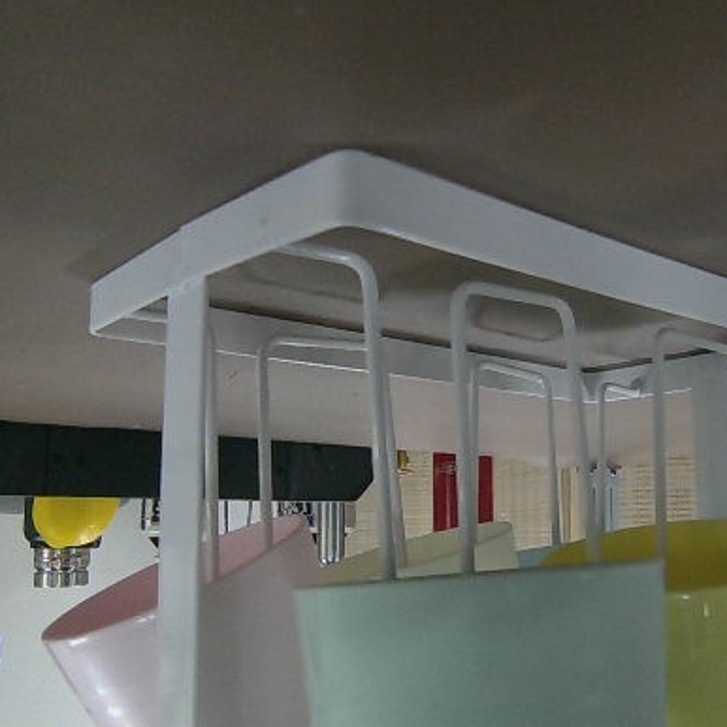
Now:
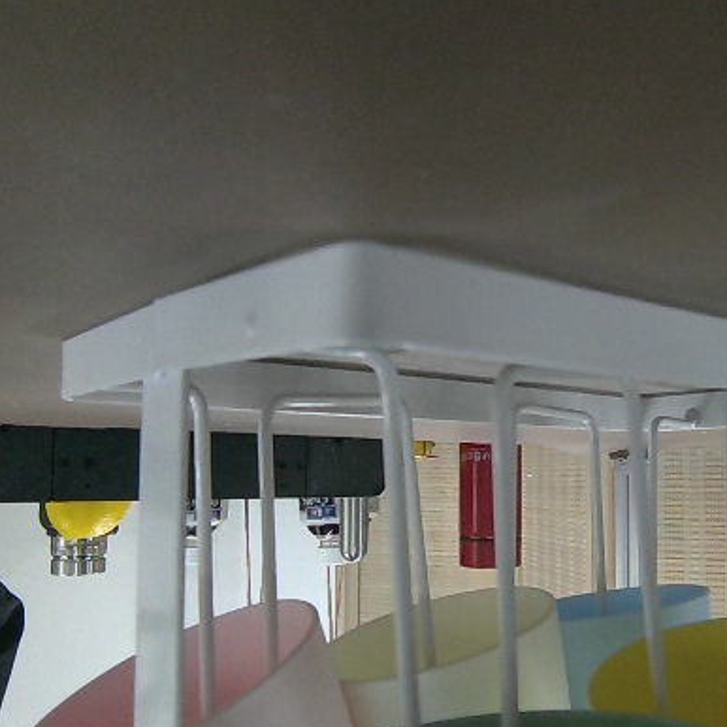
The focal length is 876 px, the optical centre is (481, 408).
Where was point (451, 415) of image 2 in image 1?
[421, 374]
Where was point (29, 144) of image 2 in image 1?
[127, 48]
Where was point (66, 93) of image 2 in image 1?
[165, 2]
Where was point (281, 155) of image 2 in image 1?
[298, 60]
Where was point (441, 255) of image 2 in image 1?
[409, 166]
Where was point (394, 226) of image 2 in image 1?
[374, 135]
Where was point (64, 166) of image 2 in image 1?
[147, 70]
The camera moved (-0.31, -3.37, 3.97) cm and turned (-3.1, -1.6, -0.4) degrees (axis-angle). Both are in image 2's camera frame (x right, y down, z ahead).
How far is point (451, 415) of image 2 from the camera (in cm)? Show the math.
Match in image 1: (421, 374)
Lens distortion: small
Without the rotation = (421, 374) rotated by (3.1, 1.6, 0.4) degrees = (446, 326)
Disparity in y = 326 − 415 = -89 px
Pixels from centre = 326 − 408 = -82 px
Depth = (focal length × move down − pixels from centre × move ahead) / disparity = (876 × (-3.37) − (-82) × 3.97) / (-89) = (-2952.12 − (-325.54)) / (-89) = -2626.58 / (-89) = 29.5 cm
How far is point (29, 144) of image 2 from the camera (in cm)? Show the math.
Match in image 1: (127, 48)
Lens distortion: small
Without the rotation = (127, 48) rotated by (3.1, 1.6, 0.4) degrees = (150, -7)
Disparity in y = -7 − 144 = -151 px
Pixels from centre = -7 − 408 = -415 px
Depth = (focal length × move down − pixels from centre × move ahead) / disparity = (876 × (-3.37) − (-415) × 3.97) / (-151) = (-2952.12 − (-1647.55)) / (-151) = -1304.57 / (-151) = 8.6 cm
